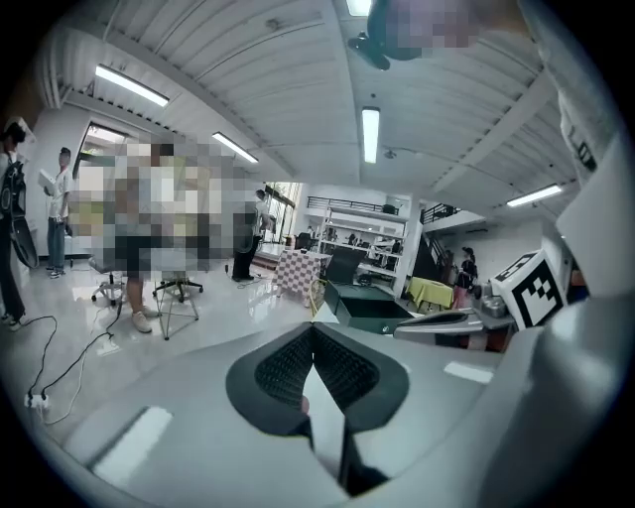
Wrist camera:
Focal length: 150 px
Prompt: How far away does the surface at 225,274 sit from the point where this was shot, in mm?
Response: Its depth is about 2828 millimeters.

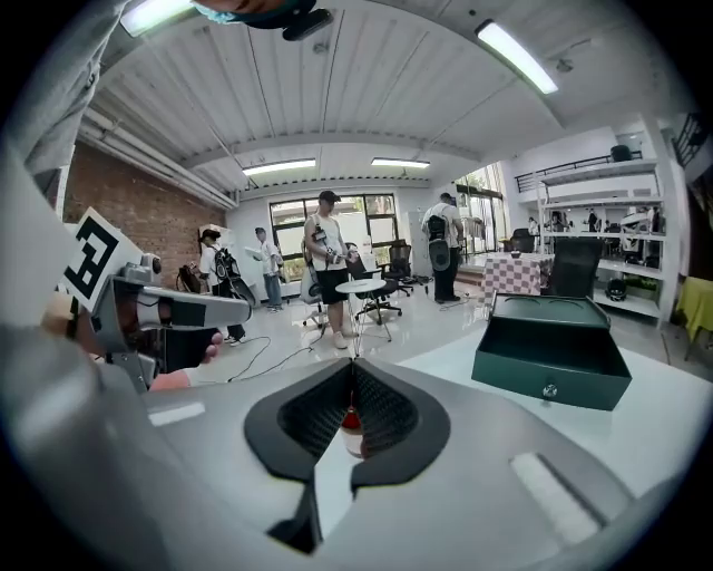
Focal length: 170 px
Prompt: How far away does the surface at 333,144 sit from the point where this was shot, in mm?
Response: Its depth is about 2241 millimeters.

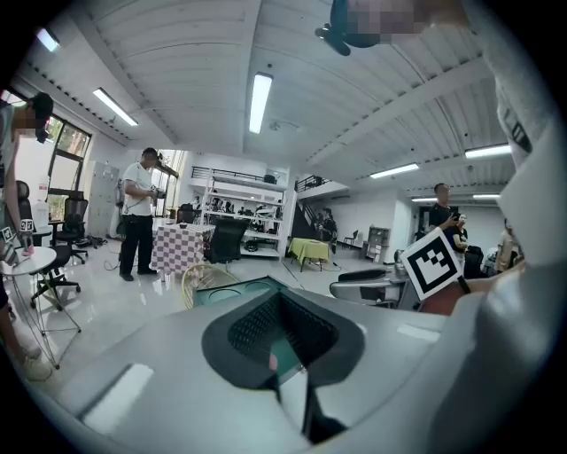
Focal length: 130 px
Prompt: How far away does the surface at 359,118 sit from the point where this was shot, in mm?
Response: Its depth is about 1705 millimeters.

